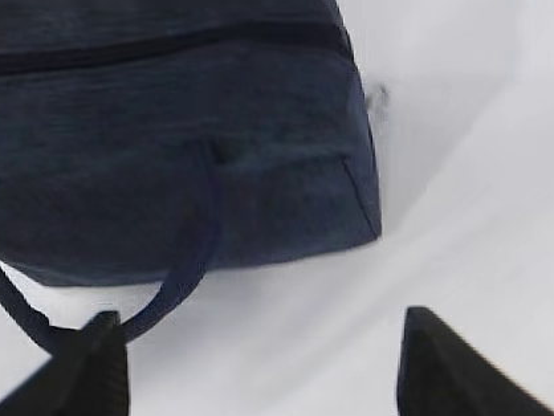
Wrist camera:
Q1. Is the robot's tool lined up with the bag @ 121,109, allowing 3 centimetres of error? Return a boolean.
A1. False

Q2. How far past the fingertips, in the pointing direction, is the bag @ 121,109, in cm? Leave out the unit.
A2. 14.8

